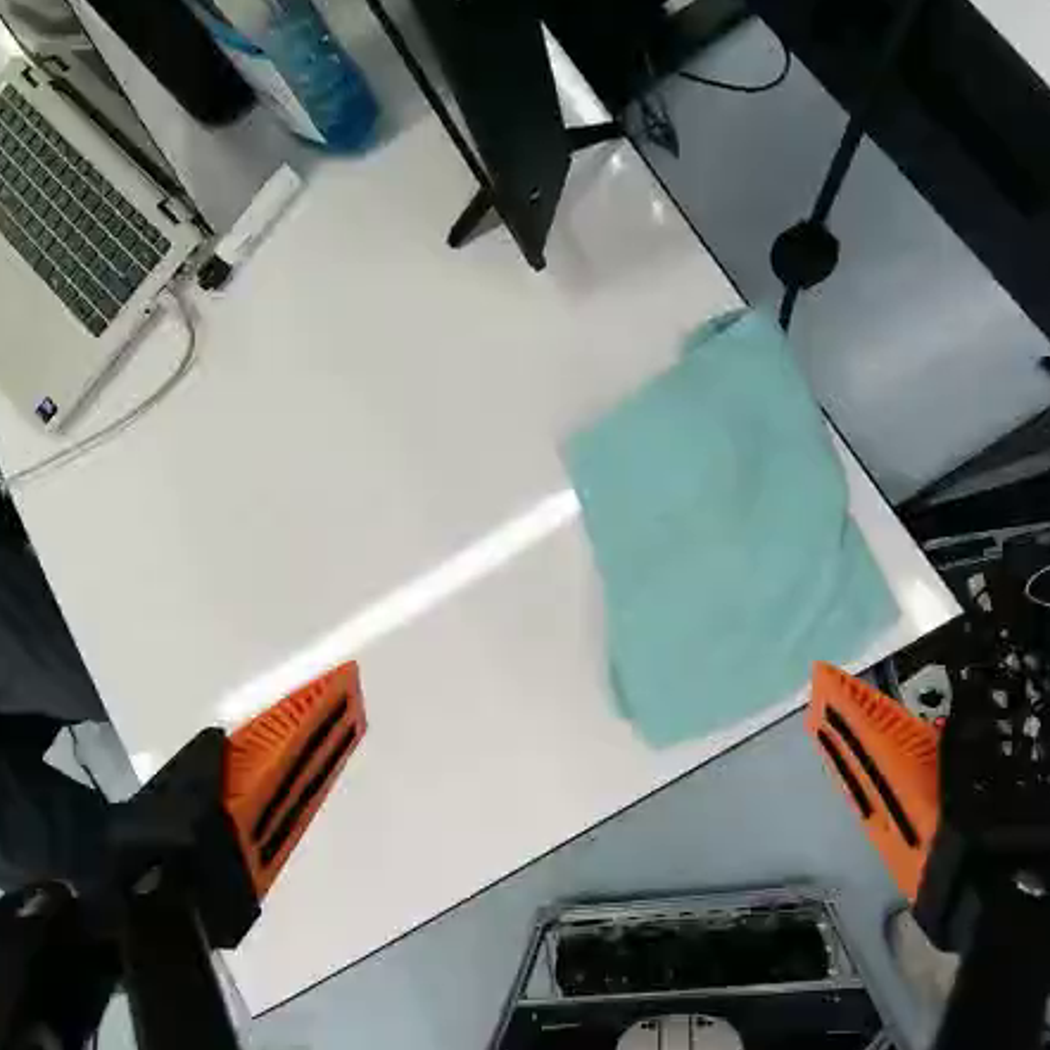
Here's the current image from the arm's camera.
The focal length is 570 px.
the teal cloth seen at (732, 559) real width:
6.6 inches
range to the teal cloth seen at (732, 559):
14.1 inches
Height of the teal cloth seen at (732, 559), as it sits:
1.3 inches
